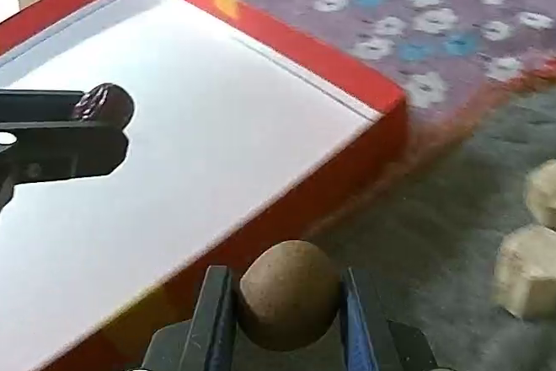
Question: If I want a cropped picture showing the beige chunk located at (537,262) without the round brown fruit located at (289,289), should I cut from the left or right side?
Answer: left

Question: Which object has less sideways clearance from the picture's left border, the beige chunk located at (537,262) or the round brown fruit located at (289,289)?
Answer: the round brown fruit

